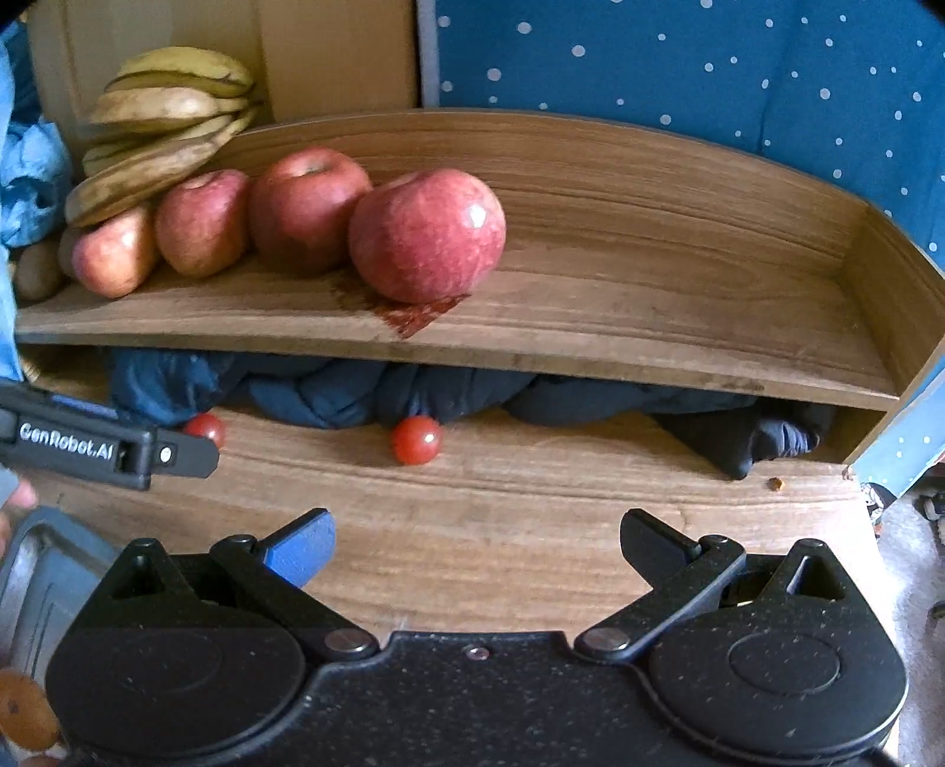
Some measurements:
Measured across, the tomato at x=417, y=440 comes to one inch.
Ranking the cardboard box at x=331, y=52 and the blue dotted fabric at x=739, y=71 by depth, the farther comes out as the cardboard box.
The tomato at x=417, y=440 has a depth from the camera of eight inches.
